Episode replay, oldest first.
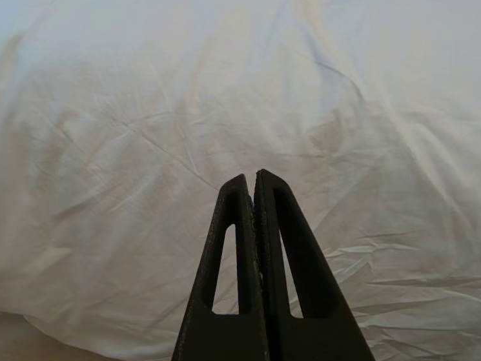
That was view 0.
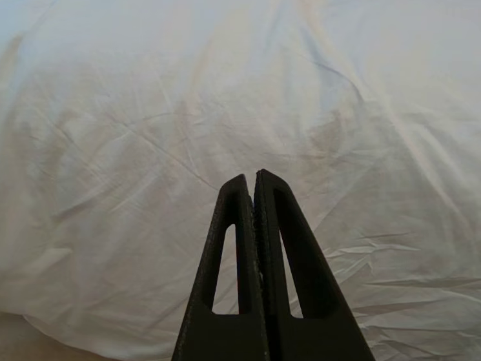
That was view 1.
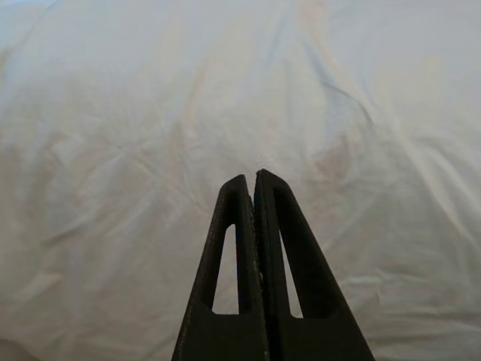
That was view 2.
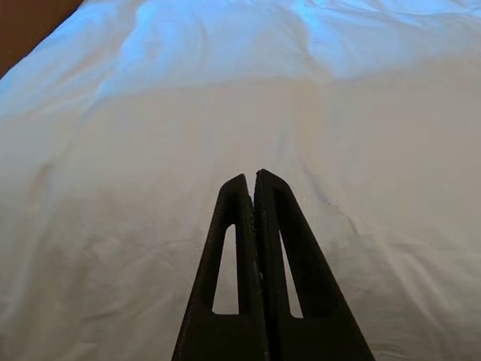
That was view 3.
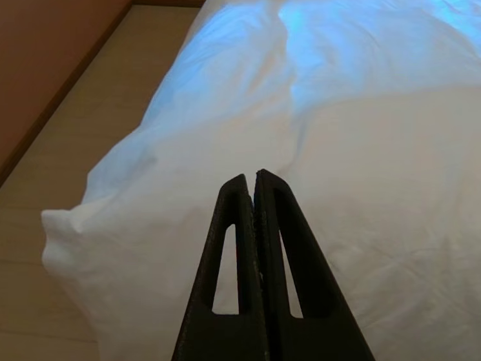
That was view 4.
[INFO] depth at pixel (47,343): 90.7 centimetres
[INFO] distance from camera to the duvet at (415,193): 48.9 centimetres
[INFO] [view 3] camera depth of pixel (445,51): 69.9 centimetres
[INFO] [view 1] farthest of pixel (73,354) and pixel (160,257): pixel (73,354)
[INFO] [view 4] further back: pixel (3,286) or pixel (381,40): pixel (3,286)
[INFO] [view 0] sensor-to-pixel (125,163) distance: 42.7 centimetres
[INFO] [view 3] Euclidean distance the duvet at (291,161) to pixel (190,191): 12.3 centimetres
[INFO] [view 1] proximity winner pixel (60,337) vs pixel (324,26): pixel (324,26)
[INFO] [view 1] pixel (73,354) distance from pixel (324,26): 69.6 centimetres
